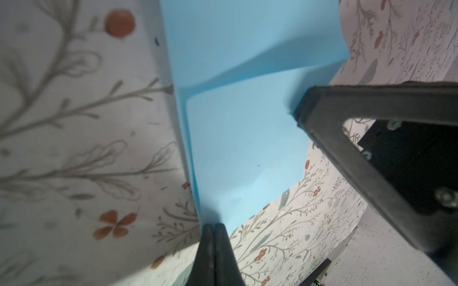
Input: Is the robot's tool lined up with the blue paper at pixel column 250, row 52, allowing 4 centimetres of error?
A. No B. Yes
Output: A.
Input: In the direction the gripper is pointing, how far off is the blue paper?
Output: 0.8 centimetres.
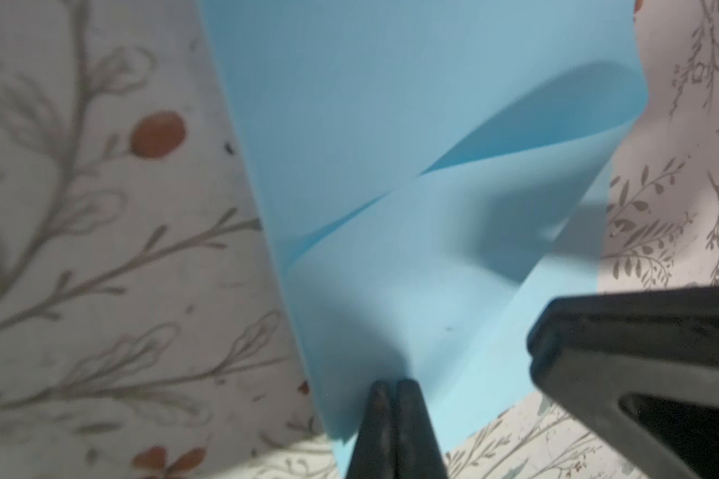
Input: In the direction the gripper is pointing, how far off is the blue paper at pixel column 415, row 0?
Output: 1.1 centimetres.
